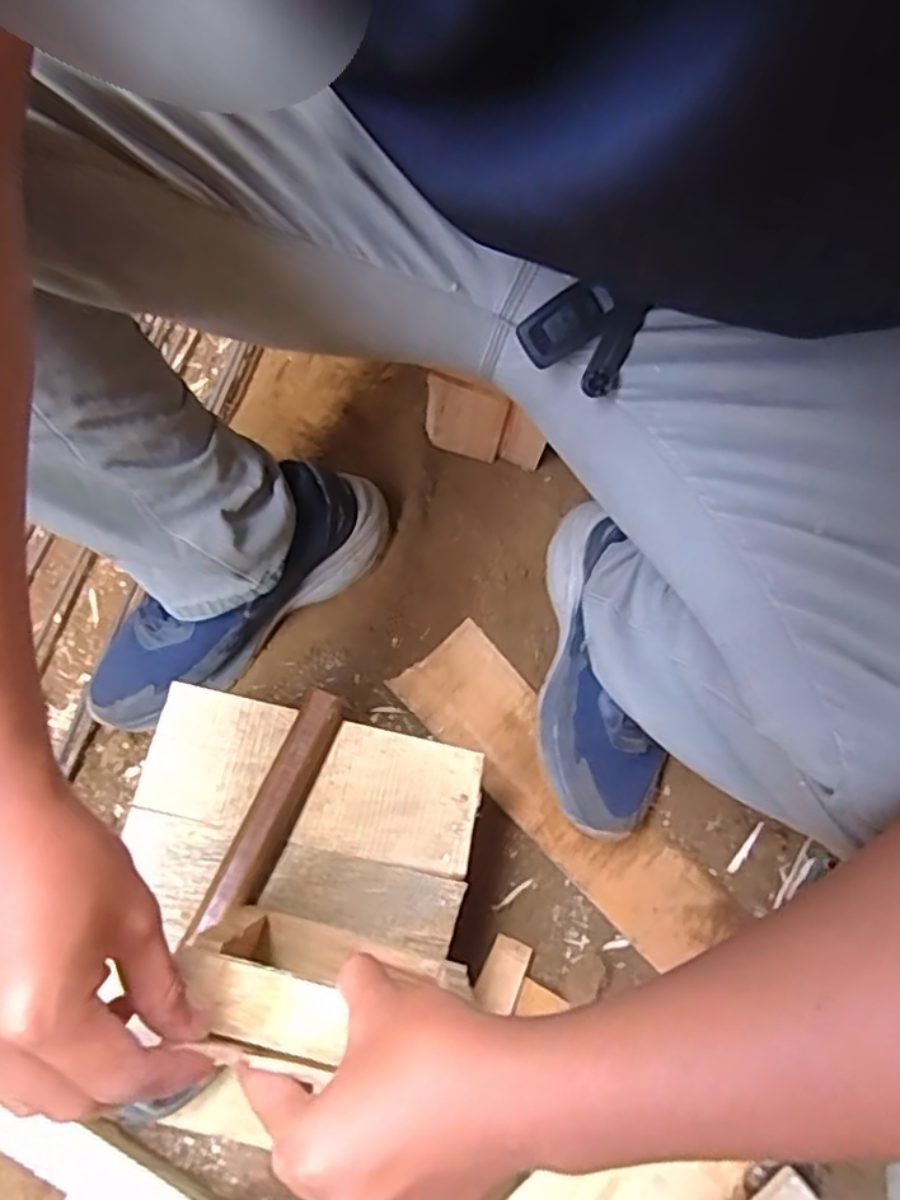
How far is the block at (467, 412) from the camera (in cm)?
63.9
